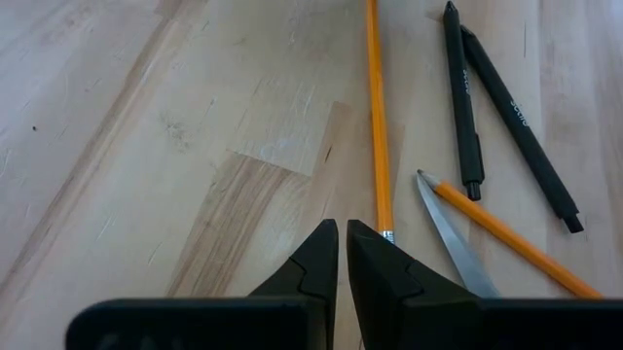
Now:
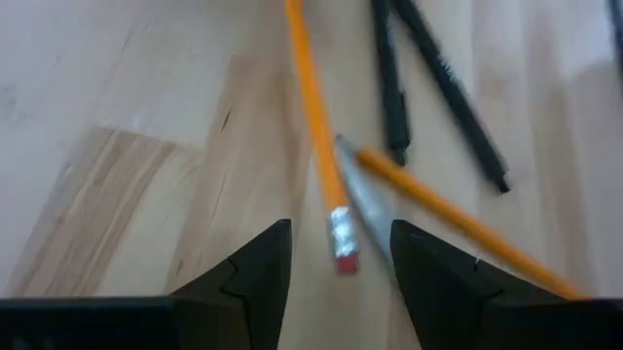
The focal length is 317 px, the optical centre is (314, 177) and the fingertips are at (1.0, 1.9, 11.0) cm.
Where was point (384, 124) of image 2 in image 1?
[458, 162]
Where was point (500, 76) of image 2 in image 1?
[568, 121]
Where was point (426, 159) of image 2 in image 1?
[499, 197]
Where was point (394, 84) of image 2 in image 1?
[469, 127]
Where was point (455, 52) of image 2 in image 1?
[524, 99]
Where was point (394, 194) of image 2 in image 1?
[469, 226]
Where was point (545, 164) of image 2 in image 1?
[619, 209]
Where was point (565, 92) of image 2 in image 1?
out of view
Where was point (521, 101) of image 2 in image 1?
[591, 146]
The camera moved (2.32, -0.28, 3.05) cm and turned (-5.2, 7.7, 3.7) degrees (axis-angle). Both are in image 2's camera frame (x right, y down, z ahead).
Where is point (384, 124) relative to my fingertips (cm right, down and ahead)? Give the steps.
Match in image 1: (458, 162)
Lens distortion: small, but the point shifts too little to triangulate reliably
Estimated depth ≈ 16.3 cm
Right of the camera = (x - centre x) × depth / focal length = (384 - 314) × 16.3 / 317 = 3.6 cm
Down from the camera = (y - centre y) × depth / focal length = (124 - 177) × 16.3 / 317 = -2.7 cm
Offset = (right, down, depth) - fingertips = (3.6, -2.7, 16.3) - (1.0, 1.9, 11.0) = (2.6, -4.6, 5.3) cm
If I closed now, would that point be between the fingertips? no
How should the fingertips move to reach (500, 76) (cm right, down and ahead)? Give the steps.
Match in image 1: (568, 121)
Lens distortion: small
With the camera's turn undone = (568, 121) rotated by (5.2, -7.7, -3.7) degrees = (504, 83)
Disparity in y = 83 - 76 = 7 px, too small to triangulate
Estimated depth ≈ 20.5 cm
Right of the camera ≈ 12.2 cm
Down from the camera ≈ -6.7 cm
Offset = (right, down, depth) - fingertips = (12.2, -6.7, 20.5) - (1.0, 1.9, 11.0) = (11.2, -8.6, 9.5) cm
If I closed now, would that point be between the fingertips? no
